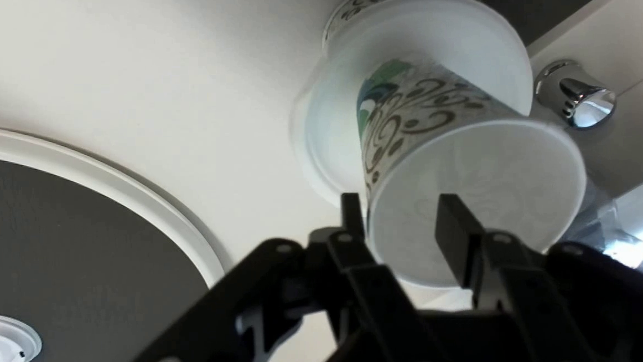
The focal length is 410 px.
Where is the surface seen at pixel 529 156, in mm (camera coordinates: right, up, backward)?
(85, 10, -164)

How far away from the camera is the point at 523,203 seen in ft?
0.594

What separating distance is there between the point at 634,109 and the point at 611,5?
101 mm

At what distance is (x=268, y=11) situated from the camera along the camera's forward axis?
32.0 centimetres

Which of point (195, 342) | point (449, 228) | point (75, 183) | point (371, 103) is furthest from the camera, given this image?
point (75, 183)

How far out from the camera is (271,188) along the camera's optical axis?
0.427 metres

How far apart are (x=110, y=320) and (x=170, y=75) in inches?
12.41

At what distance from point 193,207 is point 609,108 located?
1.303ft

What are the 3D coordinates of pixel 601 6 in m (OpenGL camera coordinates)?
(0.243, 0.151, -0.349)

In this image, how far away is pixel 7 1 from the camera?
0.294 m

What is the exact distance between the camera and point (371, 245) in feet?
0.571

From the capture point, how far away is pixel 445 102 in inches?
6.59

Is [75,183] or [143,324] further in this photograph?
[143,324]

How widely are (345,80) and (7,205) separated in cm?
33.9

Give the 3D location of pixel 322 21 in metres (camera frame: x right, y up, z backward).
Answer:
(0.001, 0.130, -0.330)

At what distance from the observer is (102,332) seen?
493 mm

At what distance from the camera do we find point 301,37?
336 mm

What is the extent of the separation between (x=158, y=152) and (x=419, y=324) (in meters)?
0.354

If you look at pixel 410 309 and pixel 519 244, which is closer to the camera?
pixel 410 309

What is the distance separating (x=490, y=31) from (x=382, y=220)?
0.416 feet

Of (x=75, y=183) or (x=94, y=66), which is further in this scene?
(x=75, y=183)

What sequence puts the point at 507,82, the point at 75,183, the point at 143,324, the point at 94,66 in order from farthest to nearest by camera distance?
the point at 143,324 > the point at 75,183 > the point at 94,66 > the point at 507,82

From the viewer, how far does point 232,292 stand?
99 mm
